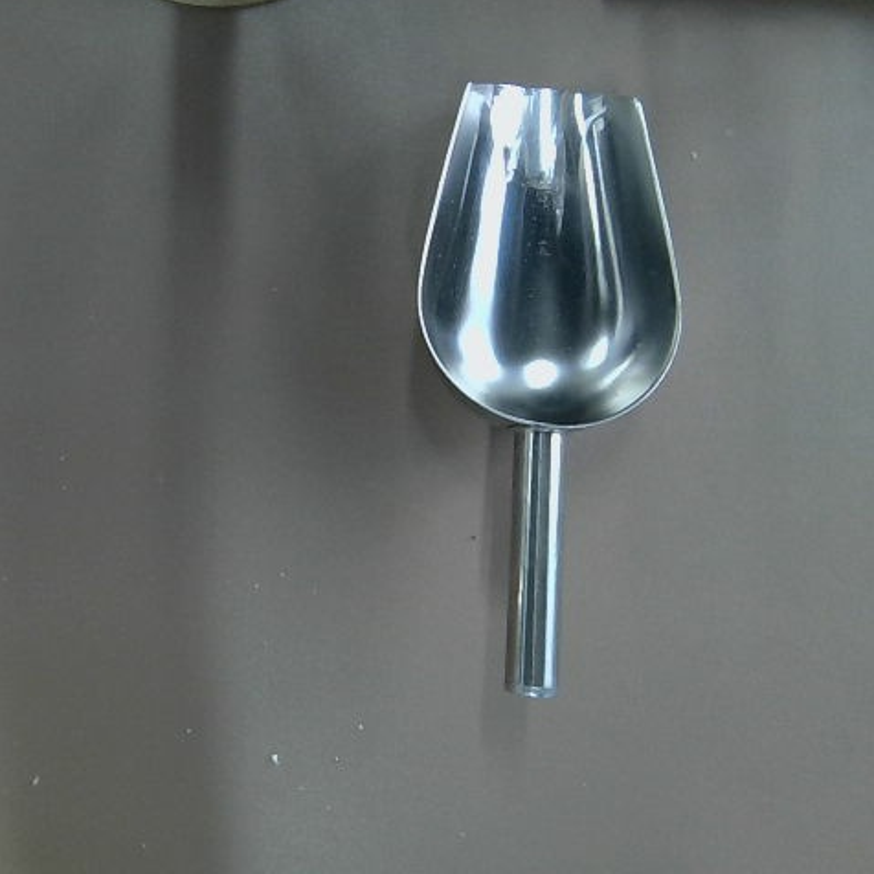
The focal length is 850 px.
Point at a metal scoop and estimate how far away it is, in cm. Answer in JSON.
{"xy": [549, 314], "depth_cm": 32.5}
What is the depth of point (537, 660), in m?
0.29
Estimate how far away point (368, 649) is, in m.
0.35
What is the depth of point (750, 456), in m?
0.35
